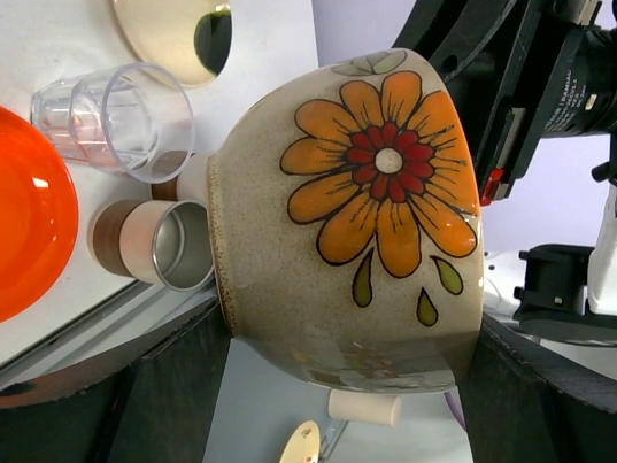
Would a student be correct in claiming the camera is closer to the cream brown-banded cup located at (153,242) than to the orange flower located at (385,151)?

No

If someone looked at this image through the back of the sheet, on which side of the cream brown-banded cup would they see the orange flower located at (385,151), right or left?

Left

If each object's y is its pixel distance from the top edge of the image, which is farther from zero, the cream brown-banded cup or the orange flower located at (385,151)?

The cream brown-banded cup

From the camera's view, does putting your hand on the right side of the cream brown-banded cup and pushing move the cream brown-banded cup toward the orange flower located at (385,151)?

No

